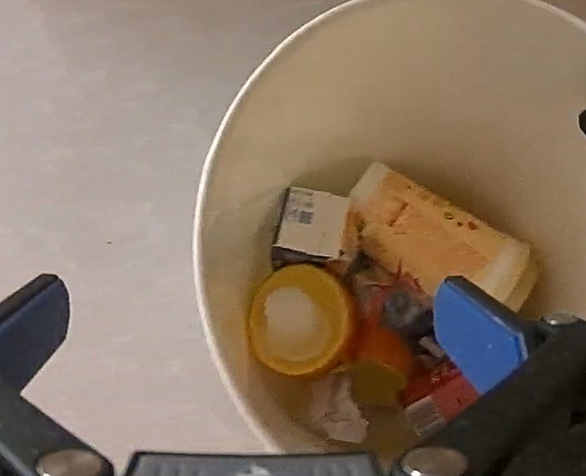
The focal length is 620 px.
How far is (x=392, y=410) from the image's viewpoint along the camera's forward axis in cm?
41.6

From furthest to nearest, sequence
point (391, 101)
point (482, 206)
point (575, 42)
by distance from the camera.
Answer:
point (482, 206) > point (391, 101) > point (575, 42)

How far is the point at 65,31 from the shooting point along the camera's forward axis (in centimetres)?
53.4

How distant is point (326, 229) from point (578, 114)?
0.560ft

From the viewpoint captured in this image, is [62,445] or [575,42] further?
[575,42]

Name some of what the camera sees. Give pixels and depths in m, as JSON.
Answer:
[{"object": "white bin", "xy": [426, 42], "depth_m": 0.316}, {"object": "orange cup", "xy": [302, 319], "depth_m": 0.403}]

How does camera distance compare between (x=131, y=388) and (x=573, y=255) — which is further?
(x=131, y=388)

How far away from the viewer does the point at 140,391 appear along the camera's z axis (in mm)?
455

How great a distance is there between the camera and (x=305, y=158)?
1.276 ft

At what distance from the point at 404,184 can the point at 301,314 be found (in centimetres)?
11.4

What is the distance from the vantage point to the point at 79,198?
19.37 inches

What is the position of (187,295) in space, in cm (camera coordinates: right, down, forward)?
(-8.2, 4.6, 48.0)

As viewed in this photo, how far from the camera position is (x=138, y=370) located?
45.9cm

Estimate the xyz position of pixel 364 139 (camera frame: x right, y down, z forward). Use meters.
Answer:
(0.048, -0.065, 0.406)

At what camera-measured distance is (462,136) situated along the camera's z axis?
398mm

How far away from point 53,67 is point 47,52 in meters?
0.020

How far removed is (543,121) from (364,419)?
0.227 m

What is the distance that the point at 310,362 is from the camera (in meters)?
0.398
